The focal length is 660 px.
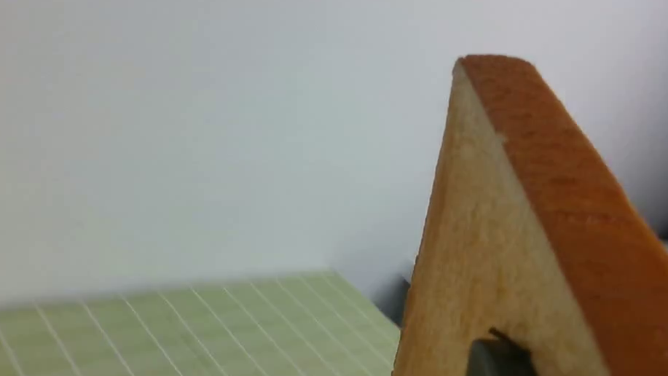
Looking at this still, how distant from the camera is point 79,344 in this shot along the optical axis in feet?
2.016

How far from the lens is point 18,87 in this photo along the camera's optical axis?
50.1cm

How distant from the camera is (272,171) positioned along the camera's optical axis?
763 millimetres

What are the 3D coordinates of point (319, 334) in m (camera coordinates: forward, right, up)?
(0.816, -0.018, -0.184)

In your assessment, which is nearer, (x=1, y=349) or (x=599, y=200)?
(x=599, y=200)

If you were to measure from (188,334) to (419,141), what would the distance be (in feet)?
1.373

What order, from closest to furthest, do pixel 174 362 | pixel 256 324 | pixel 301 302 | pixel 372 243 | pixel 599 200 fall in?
pixel 599 200, pixel 174 362, pixel 256 324, pixel 301 302, pixel 372 243

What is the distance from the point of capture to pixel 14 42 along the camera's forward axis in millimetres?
477

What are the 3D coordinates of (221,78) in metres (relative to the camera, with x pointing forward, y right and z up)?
(0.625, -0.107, 0.104)

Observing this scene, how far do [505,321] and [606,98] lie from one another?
1187 millimetres

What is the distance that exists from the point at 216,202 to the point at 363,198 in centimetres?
25.2

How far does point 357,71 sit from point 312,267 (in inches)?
12.67

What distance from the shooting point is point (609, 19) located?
1.022 metres

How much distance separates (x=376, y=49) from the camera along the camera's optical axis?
74.1 centimetres

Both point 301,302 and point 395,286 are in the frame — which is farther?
point 395,286

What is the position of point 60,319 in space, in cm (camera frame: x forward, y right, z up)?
(63.4, -27.2, -13.1)

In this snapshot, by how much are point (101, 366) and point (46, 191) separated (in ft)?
0.560

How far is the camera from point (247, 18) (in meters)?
0.601

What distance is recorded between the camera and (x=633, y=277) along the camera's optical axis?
0.089 metres

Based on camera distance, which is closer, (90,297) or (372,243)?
(90,297)

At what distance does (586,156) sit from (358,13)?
59.9 cm

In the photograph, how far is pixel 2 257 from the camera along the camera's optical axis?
1.965 feet

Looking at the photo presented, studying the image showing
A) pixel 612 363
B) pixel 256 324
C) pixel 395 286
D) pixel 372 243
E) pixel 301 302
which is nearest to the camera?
pixel 612 363
